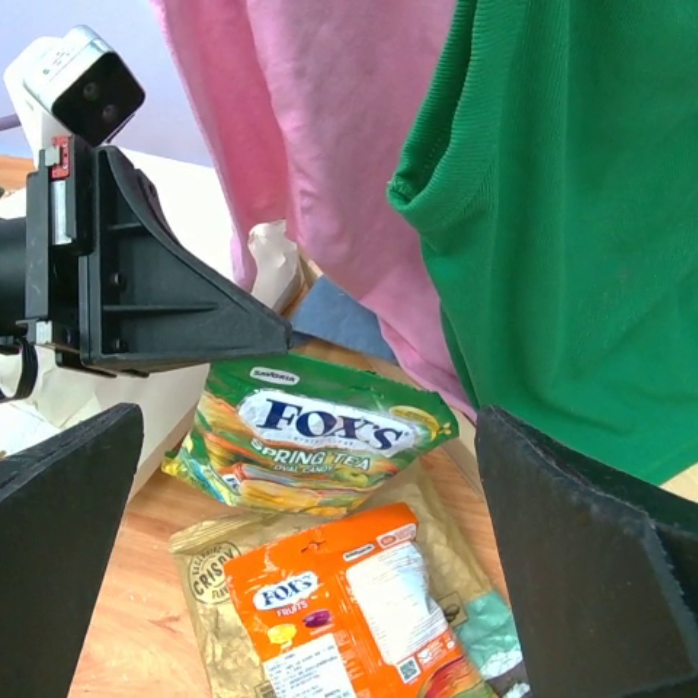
[INFO] Euclidean distance to the tan packet at (199, 548) from fingertips: 0.32 m
[INFO] the orange packet at (339, 614) approach depth from the gripper tips: 0.02 m
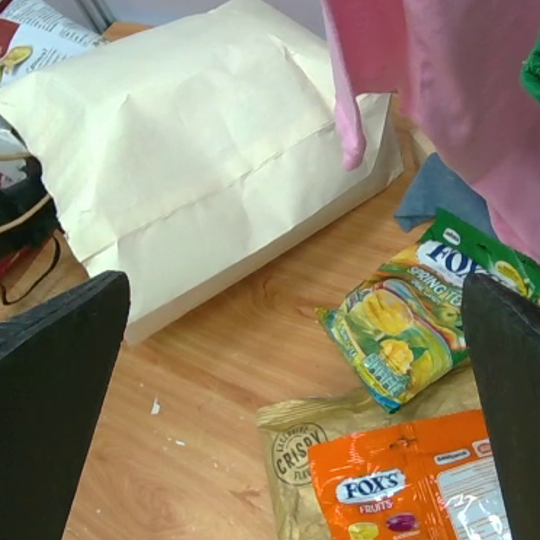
[INFO] Euclidean distance to the green packet at (397, 328) from fingertips: 0.28 m
[INFO] the tan packet at (293, 426) approach depth from the gripper tips: 0.07 m
